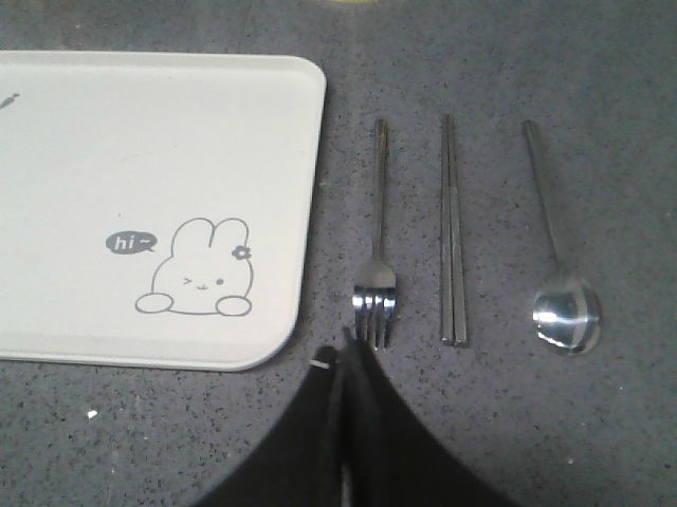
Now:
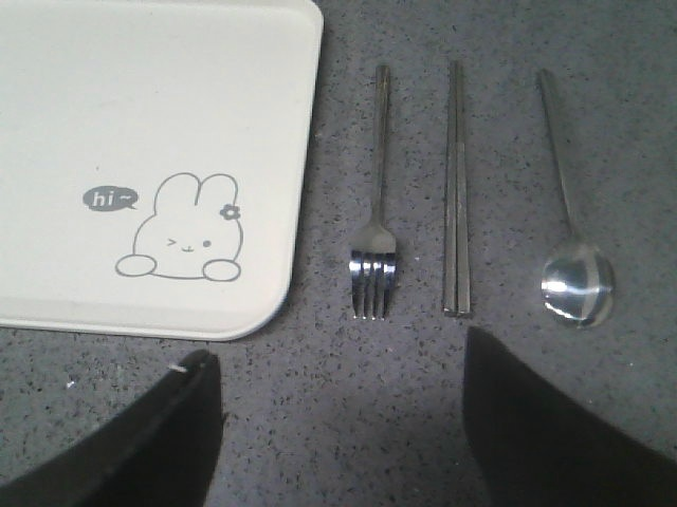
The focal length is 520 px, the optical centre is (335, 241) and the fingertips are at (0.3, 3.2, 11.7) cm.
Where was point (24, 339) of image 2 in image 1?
[49, 373]
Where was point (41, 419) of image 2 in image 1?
[64, 448]
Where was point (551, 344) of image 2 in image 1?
[544, 370]
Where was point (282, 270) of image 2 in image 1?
[290, 305]
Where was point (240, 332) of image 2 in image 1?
[251, 362]
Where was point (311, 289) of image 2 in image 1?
[317, 322]
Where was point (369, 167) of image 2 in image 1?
[369, 210]
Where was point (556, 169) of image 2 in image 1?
[543, 209]
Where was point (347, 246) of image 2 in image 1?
[350, 282]
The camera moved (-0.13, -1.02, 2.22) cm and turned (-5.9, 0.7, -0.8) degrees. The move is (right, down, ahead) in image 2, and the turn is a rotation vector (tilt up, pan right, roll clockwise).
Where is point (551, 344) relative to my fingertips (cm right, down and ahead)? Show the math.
In image 1: (544, 370)
Lens distortion: small
With the camera's turn undone = (544, 370) rotated by (5.9, -0.7, 0.8) degrees = (531, 317)
Disparity in y = 317 - 344 = -27 px
Pixels from centre = 317 - 241 = 76 px
Depth = (focal length · move down - pixels from centre · move ahead) / disparity = (520 · (-1.02) - 76 · 2.22) / (-27) = (-530.4 - 168.72) / (-27) = -699.12 / (-27) = 25.9 cm
Right of the camera = (x - centre x) · depth / focal length = (551 - 335) · 25.9 / 520 = 10.8 cm
Down from the camera = (y - centre y) · depth / focal length = (344 - 241) · 25.9 / 520 = 5.1 cm
Offset = (right, down, depth) - fingertips = (10.8, 5.1, 25.9) - (0.3, 3.2, 11.7) = (10.5, 1.9, 14.2) cm
Between the fingers? no
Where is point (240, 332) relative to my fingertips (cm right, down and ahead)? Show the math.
In image 1: (251, 362)
Lens distortion: small
With the camera's turn undone = (251, 362) rotated by (5.9, -0.7, 0.8) degrees = (245, 306)
Disparity in y = 306 - 332 = -26 px
Pixels from centre = 306 - 241 = 65 px
Depth = (focal length · move down - pixels from centre · move ahead) / disparity = (520 · (-1.02) - 65 · 2.22) / (-26) = (-530.4 - 144.3) / (-26) = -674.7 / (-26) = 26.0 cm
Right of the camera = (x - centre x) · depth / focal length = (240 - 335) · 26.0 / 520 = -4.8 cm
Down from the camera = (y - centre y) · depth / focal length = (332 - 241) · 26.0 / 520 = 4.5 cm
Offset = (right, down, depth) - fingertips = (-4.8, 4.5, 26.0) - (0.3, 3.2, 11.7) = (-5.1, 1.3, 14.3) cm
Between the fingers? no
